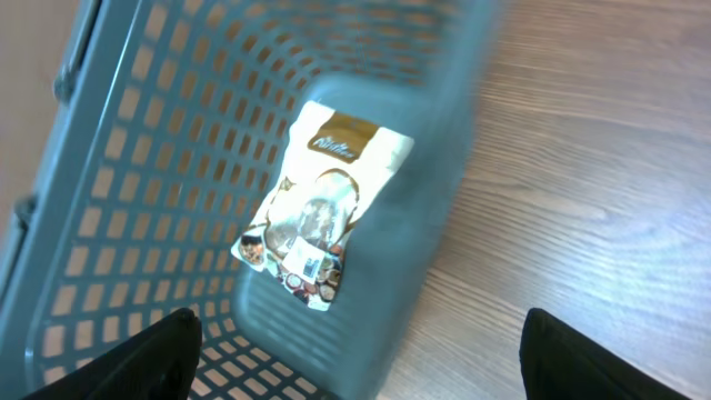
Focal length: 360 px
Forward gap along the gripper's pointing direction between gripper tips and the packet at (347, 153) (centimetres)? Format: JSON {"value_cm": 33.8}
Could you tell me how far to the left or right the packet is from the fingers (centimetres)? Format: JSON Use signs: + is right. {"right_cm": -1.2}
